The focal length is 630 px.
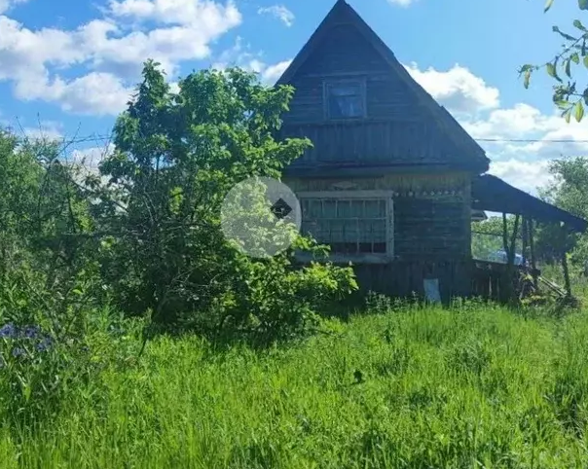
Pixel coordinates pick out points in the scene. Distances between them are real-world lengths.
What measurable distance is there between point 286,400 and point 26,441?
189 centimetres

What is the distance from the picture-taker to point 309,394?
4.92 metres

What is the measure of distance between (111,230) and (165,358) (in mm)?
2263

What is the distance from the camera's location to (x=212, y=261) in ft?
27.3

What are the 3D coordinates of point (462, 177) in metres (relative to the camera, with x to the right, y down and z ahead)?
(3.91, -1.35, 15.00)

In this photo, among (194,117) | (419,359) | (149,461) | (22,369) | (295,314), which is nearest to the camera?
(149,461)

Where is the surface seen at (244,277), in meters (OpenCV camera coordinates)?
(-0.65, 0.56, 8.25)

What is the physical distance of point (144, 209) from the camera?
794 cm

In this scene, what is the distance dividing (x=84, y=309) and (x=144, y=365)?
85cm

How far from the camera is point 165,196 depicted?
8140mm

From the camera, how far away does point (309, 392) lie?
4.99 metres

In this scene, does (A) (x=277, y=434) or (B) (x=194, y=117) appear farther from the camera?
(B) (x=194, y=117)

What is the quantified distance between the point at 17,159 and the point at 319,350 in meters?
31.5

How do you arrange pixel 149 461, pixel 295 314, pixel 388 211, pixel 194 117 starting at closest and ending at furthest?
pixel 149 461 < pixel 295 314 < pixel 194 117 < pixel 388 211

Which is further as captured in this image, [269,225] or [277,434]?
[269,225]

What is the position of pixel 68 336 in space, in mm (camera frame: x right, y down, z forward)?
(-1778, 802, 4893)

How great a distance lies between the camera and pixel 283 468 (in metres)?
3.36

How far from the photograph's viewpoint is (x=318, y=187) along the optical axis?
1533 centimetres

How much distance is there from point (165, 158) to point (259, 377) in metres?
4.51

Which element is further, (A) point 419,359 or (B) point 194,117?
(B) point 194,117

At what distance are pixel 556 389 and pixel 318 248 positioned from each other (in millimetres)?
4652

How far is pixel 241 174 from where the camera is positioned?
9333 millimetres

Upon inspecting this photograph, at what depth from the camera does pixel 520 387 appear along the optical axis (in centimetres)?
549
